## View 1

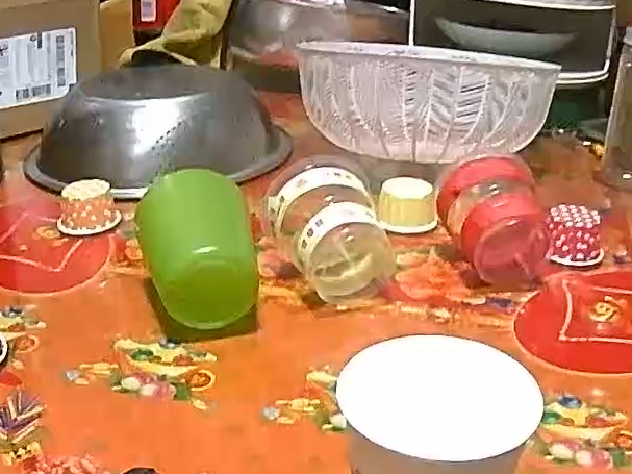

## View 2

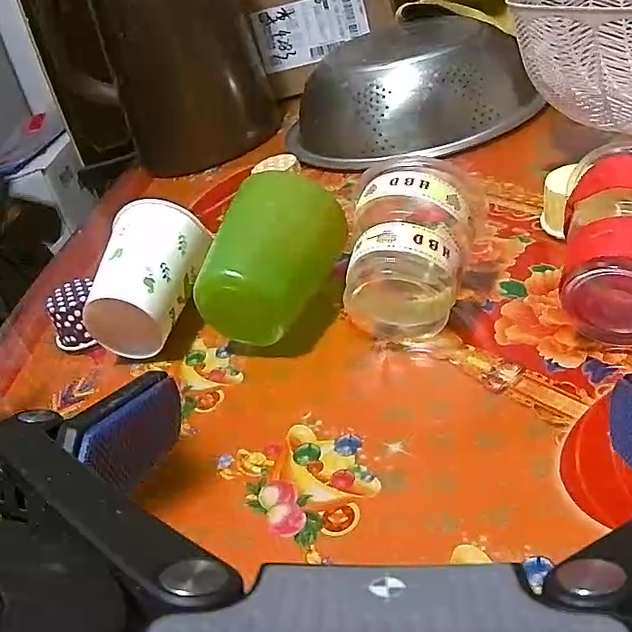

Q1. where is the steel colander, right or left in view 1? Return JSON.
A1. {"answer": "left"}

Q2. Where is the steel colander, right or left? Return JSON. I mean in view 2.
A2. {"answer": "right"}

